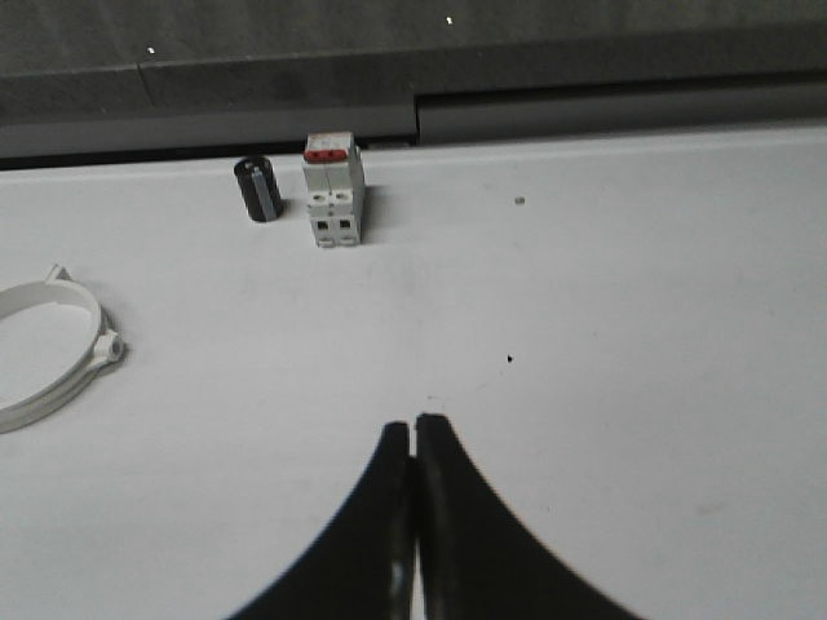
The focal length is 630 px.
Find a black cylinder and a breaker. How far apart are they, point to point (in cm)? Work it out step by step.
Black cylinder: pixel (253, 171), depth ~ 50.4 cm
Breaker: pixel (334, 175), depth ~ 47.3 cm
Difference in the image plane ~ 6.7 cm
Depth difference = 50.4 - 47.3 = 3.1 cm
Total distance = sqrt(difference in the image plane**2 + depth difference**2) = sqrt(6.7**2 + 3.1**2) = 7.4 cm
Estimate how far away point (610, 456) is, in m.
0.357
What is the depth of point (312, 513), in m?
0.346
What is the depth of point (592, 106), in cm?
57.2
